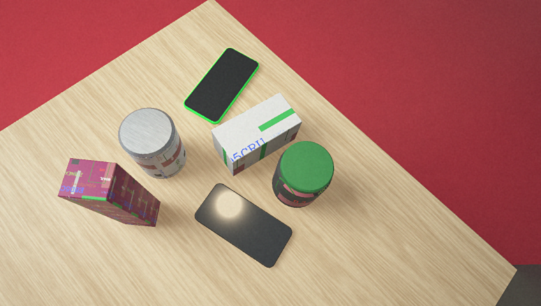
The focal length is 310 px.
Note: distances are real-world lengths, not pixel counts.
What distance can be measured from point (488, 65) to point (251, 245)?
171.8 centimetres

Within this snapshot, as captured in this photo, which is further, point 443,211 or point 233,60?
point 233,60

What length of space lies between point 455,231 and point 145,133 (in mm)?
510

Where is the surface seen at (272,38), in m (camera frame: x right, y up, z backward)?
(0.008, 0.561, -1.543)

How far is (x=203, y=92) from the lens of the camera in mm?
562

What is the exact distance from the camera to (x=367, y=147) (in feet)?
1.848

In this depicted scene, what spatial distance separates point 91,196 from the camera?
0.990 feet

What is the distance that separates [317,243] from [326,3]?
1505 mm

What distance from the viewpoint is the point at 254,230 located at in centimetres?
48.6

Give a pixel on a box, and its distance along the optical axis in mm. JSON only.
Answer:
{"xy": [256, 133], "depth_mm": 473}

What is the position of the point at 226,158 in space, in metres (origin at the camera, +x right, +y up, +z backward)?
(-0.067, -0.008, -0.479)

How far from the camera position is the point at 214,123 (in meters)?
0.547

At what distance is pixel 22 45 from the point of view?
1398mm

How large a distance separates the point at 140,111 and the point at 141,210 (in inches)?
5.18

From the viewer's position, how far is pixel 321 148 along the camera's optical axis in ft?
1.442

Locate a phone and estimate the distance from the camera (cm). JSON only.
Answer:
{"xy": [221, 85], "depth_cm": 57.0}

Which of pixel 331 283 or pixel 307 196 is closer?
pixel 307 196

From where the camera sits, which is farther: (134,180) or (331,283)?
(331,283)

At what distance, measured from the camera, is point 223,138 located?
465mm
